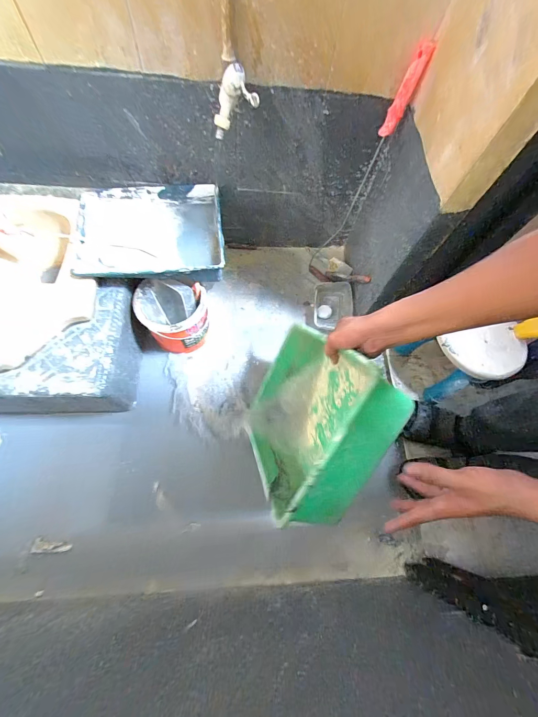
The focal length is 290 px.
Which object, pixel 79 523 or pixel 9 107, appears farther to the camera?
pixel 79 523

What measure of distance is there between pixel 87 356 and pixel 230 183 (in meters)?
0.620

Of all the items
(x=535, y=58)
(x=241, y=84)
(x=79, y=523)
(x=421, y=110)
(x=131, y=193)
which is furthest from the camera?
(x=79, y=523)

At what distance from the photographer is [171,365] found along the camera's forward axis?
35.87 inches

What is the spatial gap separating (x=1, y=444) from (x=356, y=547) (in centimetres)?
99.7

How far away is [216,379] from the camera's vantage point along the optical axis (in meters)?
0.881

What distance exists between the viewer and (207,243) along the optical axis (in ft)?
2.648

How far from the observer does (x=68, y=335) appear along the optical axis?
71.1 cm

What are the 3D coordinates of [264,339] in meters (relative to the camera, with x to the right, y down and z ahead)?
(-0.017, -0.064, 1.006)

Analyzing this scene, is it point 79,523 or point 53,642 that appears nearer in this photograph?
point 53,642

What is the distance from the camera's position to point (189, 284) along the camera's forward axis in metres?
0.798

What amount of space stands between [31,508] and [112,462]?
225 mm

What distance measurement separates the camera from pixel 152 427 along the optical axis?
3.428 ft

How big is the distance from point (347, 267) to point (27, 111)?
948mm

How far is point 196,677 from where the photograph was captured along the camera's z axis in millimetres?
396

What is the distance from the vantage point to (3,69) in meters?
0.626

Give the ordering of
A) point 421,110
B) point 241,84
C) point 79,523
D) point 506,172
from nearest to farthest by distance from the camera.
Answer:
point 506,172 → point 241,84 → point 421,110 → point 79,523

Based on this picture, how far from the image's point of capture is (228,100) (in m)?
0.568

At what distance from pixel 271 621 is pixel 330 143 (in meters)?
1.090

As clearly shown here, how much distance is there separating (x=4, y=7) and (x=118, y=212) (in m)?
0.366

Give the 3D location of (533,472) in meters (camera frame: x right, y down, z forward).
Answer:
(0.607, 0.262, 0.672)

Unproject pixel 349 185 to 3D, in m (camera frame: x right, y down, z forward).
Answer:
(0.248, -0.530, 0.897)

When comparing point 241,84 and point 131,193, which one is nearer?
point 241,84
